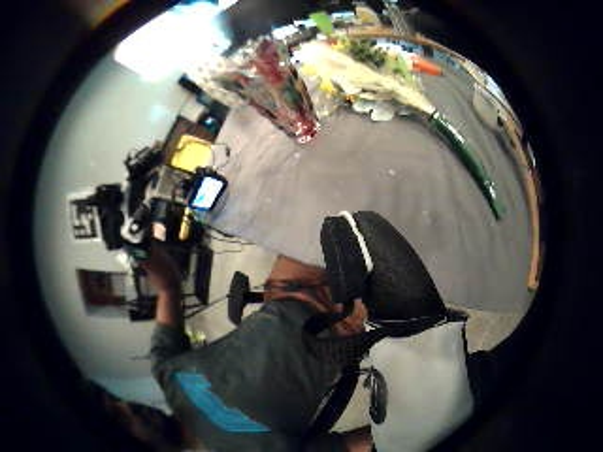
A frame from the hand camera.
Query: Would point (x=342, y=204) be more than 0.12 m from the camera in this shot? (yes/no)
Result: yes
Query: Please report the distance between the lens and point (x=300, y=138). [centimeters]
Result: It's roughly 30.2 cm from the lens.
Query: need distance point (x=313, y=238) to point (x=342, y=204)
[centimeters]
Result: roughly 8.4 cm
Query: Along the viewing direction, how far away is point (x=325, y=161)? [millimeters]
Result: The depth is 287 mm.
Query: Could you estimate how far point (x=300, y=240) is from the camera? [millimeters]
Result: Point (x=300, y=240) sits about 297 mm away.
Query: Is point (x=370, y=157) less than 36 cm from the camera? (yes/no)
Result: yes
